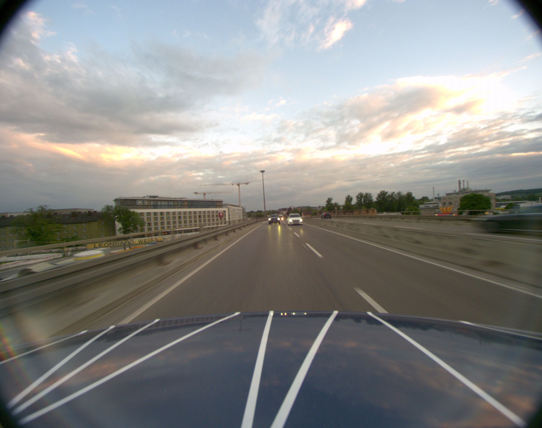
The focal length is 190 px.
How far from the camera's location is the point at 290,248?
886cm

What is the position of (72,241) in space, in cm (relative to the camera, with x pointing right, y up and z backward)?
(-7445, -957, -7089)

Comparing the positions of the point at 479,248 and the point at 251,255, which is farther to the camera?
the point at 251,255

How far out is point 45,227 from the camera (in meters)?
66.4

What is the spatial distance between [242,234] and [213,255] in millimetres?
7348

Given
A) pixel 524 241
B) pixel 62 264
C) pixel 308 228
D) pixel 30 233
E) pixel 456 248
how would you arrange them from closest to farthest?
pixel 456 248 < pixel 524 241 < pixel 308 228 < pixel 62 264 < pixel 30 233

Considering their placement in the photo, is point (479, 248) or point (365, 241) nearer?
point (479, 248)

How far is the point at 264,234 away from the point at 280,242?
4.80 metres

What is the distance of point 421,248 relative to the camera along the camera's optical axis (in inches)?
284

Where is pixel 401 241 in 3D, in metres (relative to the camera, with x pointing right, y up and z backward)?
(5.69, -1.12, -8.35)

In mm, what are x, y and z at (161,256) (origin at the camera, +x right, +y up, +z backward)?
(-3080, -1130, -5309)

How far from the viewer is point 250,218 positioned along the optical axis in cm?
2632

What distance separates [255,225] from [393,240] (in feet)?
62.8

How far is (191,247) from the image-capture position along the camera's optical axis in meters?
7.65

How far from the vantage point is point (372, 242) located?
31.1 feet

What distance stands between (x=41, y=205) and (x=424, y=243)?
106384 millimetres

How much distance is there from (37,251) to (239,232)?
3584 inches

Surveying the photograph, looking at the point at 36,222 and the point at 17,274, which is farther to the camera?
the point at 36,222

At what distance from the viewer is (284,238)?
1241 cm

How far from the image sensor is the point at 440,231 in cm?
1184

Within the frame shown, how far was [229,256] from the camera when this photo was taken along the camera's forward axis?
301 inches

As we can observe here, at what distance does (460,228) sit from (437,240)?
9.78 meters

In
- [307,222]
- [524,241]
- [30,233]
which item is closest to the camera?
[524,241]
